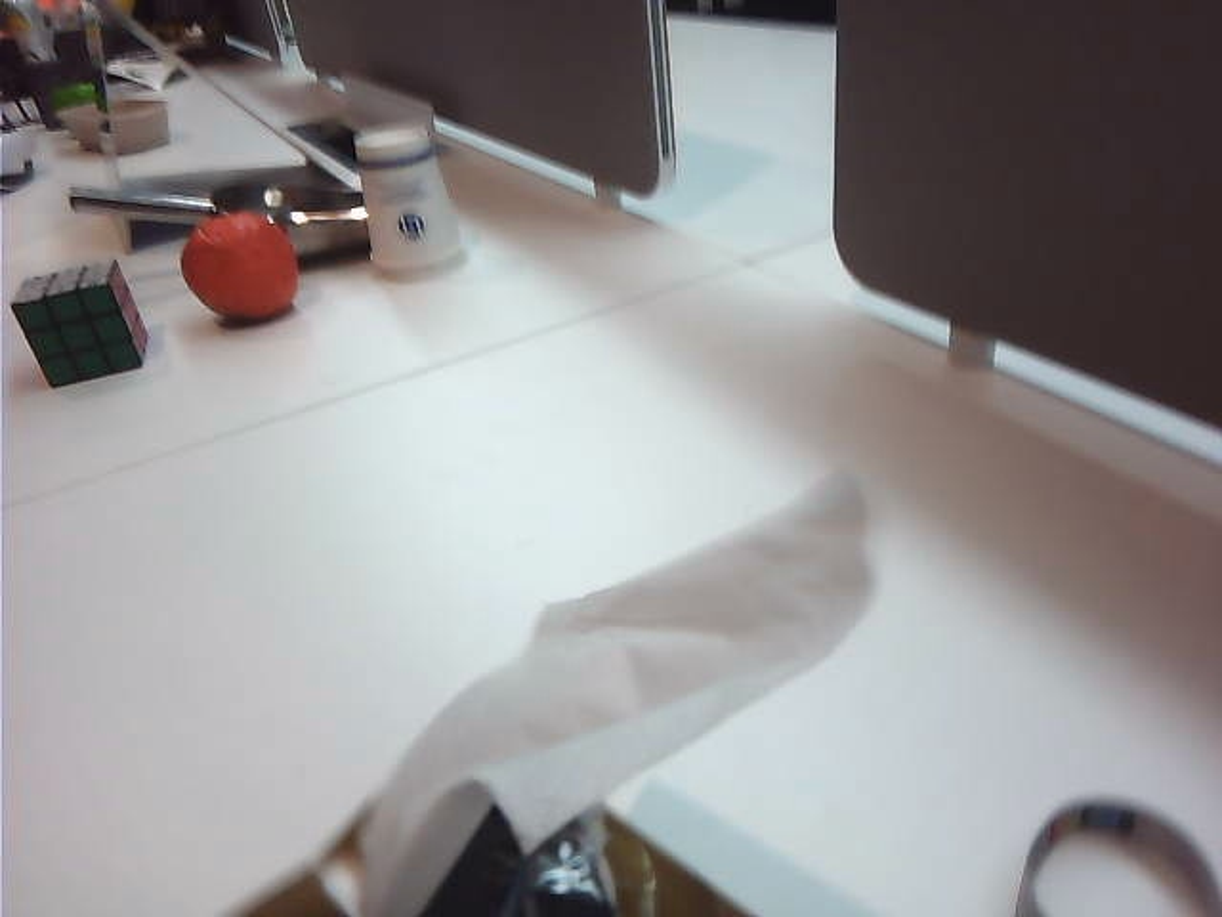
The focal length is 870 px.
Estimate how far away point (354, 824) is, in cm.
27.3
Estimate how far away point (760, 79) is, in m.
1.18
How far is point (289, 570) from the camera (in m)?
0.38
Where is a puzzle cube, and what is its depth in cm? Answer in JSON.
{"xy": [79, 321], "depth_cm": 55.1}
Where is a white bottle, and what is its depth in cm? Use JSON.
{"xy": [403, 193], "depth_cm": 63.8}
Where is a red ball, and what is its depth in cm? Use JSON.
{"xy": [239, 262], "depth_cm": 58.8}
